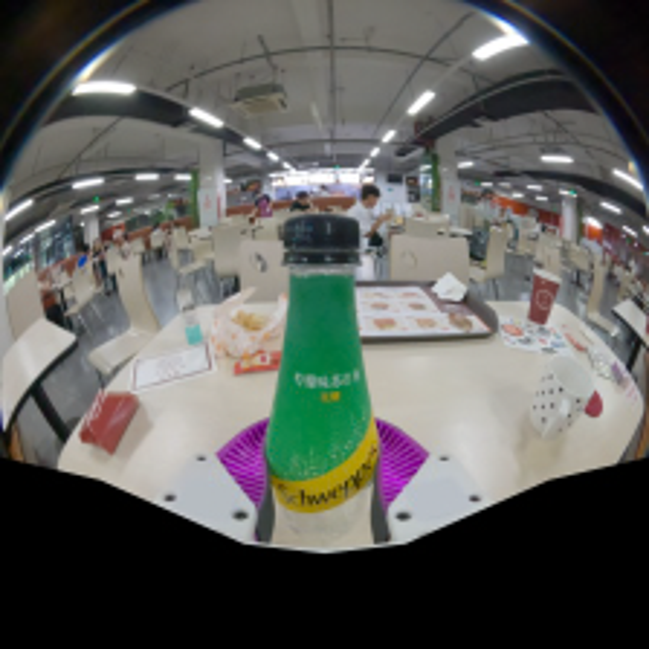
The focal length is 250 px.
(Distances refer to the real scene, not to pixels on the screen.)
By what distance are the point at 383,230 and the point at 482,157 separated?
19.585 feet

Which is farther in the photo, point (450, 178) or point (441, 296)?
point (450, 178)

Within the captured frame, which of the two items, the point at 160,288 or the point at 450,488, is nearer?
the point at 450,488

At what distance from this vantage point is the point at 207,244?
2.72 meters

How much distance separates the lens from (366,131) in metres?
5.29

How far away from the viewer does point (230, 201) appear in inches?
255.40

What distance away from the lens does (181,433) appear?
25.4 centimetres

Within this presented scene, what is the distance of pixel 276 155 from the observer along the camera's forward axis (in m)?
6.06

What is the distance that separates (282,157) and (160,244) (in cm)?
421.0

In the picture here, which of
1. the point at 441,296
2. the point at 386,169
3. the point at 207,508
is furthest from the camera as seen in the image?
the point at 386,169

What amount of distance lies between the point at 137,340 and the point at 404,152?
25.463ft

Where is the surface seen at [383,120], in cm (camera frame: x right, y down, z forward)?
(139.4, -489.3, 447.5)

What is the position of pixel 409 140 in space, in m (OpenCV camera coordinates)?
(2.262, -4.925, 5.199)

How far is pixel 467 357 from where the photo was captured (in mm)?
375

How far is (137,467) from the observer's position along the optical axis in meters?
0.19

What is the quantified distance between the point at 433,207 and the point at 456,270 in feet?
20.25

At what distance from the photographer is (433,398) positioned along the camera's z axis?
11.90 inches

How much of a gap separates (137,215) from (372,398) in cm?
800.7

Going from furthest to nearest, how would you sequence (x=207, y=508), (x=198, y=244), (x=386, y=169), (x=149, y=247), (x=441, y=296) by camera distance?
(x=386, y=169)
(x=149, y=247)
(x=198, y=244)
(x=441, y=296)
(x=207, y=508)

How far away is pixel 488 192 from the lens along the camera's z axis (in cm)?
562.5

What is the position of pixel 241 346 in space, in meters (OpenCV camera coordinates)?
(-0.133, 0.036, 0.384)

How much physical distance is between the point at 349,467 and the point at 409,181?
7.71 m
